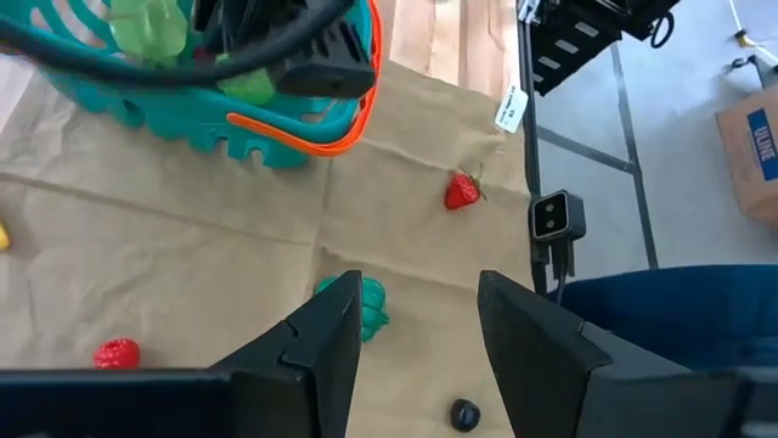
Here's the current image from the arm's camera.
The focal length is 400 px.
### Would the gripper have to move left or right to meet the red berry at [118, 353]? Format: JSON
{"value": "left"}

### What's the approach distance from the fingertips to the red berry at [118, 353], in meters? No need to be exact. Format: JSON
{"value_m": 0.10}

